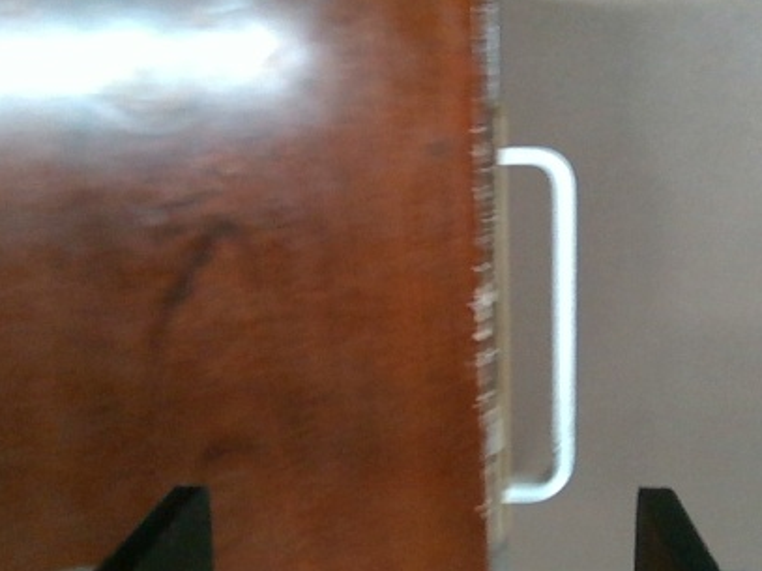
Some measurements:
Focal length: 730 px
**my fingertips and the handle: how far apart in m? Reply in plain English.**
Estimated at 0.368 meters.

